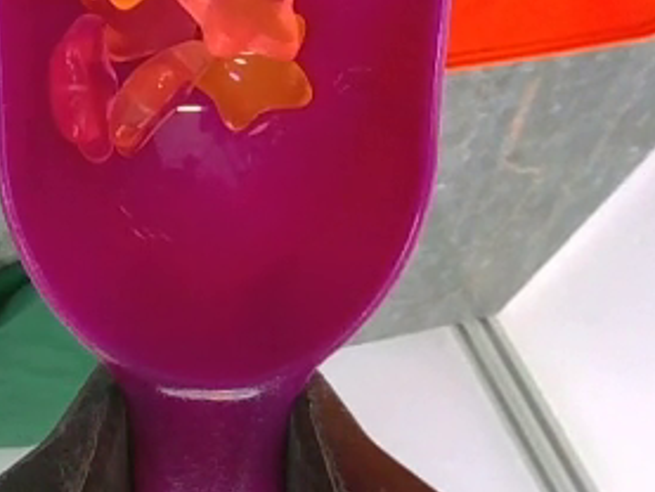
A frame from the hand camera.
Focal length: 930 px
[request] The purple scoop at (218, 133) from point (535, 98), distance?
[reply] 17.4 in
[request] Depth to the purple scoop at (218, 133), please.
[reply] 4.7 in
[request] Seen from the camera, which is farther off, point (535, 98) or point (109, 358)?
[reply] point (535, 98)
[request] Can you tell how far point (495, 81) is from the camera?
[reply] 19.7 in
[request] what's the real distance point (27, 303) to point (495, 81)
[reply] 10.6 in
[request] Is the distance from the camera to point (27, 303) smaller than the distance from the camera to point (171, 467)? Write 1 for yes and 0 for no.
[reply] 0
